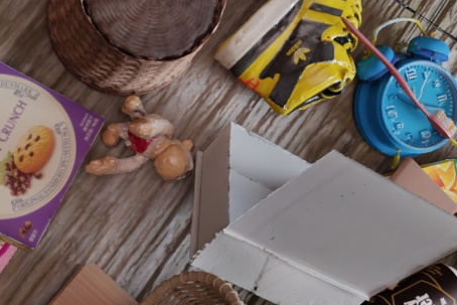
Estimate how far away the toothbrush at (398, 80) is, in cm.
96.3
